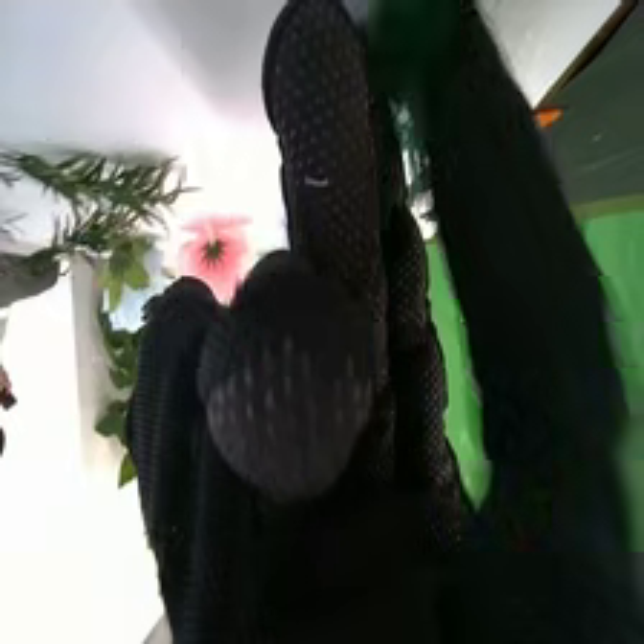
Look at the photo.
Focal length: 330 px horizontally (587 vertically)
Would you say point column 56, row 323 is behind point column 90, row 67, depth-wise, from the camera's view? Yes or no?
yes
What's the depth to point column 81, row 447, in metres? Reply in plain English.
Point column 81, row 447 sits about 2.55 meters away.
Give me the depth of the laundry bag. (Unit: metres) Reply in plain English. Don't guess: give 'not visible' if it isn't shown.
not visible
